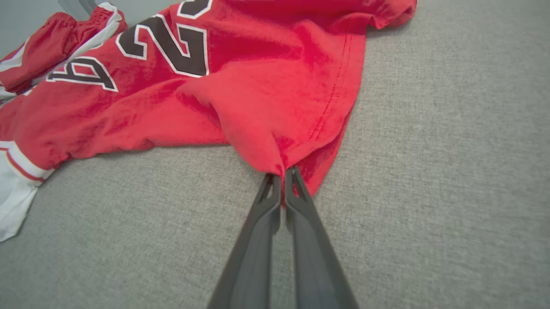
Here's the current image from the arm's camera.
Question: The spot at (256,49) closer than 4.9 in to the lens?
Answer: no

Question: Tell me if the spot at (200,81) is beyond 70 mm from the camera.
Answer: yes

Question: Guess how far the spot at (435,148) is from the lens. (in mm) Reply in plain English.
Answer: The estimated depth of the spot at (435,148) from the camera is 119 mm.

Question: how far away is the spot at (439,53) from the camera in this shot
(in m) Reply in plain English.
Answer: From the lens, the spot at (439,53) is about 0.165 m away.

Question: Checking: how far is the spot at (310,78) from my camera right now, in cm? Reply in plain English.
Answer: The spot at (310,78) sits 16.7 cm from the camera.

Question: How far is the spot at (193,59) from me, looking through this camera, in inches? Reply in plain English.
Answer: The spot at (193,59) is at a depth of 7.7 in.

